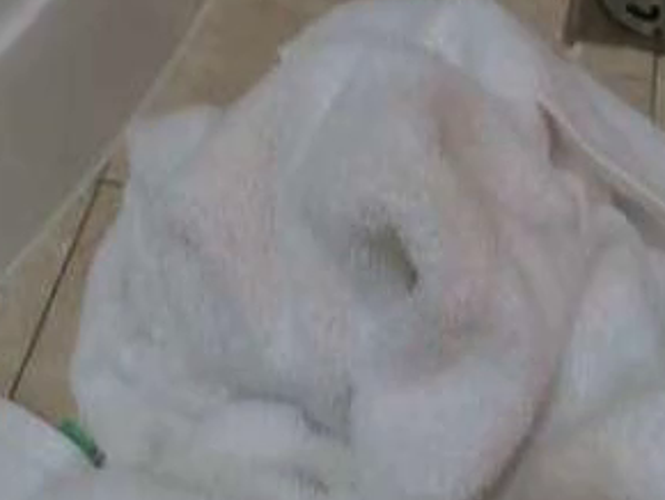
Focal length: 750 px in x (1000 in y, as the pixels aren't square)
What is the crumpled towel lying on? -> On a tiled floor
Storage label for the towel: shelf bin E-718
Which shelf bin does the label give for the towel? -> The label gives shelf bin E-718.
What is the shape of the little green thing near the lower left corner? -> It is narrow and elongated.
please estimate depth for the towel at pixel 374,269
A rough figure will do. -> Somewhere near 214 millimeters.
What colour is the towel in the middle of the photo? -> The towel is white.
